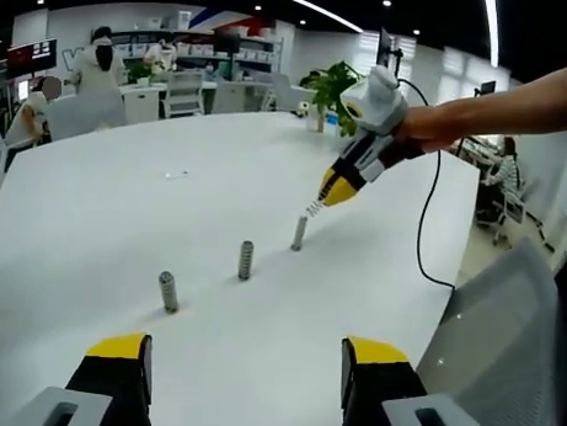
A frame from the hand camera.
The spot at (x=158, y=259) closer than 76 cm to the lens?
Yes

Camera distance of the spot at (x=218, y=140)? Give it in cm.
~83.2 cm

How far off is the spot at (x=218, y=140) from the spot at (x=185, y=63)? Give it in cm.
~507.6 cm

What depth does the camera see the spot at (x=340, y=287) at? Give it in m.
~0.348 m

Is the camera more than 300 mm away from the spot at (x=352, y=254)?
Yes

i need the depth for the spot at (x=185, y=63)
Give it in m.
~4.565 m

